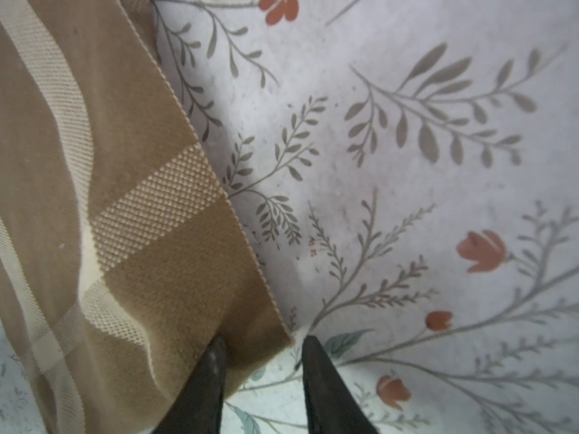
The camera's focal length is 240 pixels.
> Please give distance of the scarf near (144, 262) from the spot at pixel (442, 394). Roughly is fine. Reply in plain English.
The distance of the scarf near (144, 262) from the spot at pixel (442, 394) is about 0.12m.
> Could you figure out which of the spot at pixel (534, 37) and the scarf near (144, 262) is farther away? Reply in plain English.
Given the spot at pixel (534, 37) and the scarf near (144, 262), the farther one from the lens is the scarf near (144, 262).
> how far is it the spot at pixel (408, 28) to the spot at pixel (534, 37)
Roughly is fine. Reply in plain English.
The Euclidean distance from the spot at pixel (408, 28) to the spot at pixel (534, 37) measures 0.03m.
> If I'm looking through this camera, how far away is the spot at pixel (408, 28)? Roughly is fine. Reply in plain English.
The distance from the camera to the spot at pixel (408, 28) comes out to 0.08m.
